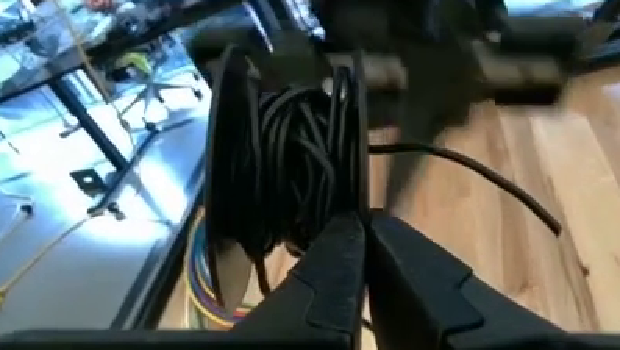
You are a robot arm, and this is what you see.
- which one closer to camera, the point at [533, 183] or the point at [419, 0]? Return JSON.
- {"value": "point at [419, 0]"}
- Would the point at [480, 296] be more than 2 inches from the camera in this shot? Return JSON.
- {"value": true}
- How far does the camera sit from the point at [572, 178]? Give it in inches. Return JSON.
- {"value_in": 19}
- What's the camera's distance to the point at [63, 205]? Give it in inches. Return JSON.
- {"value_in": 125}
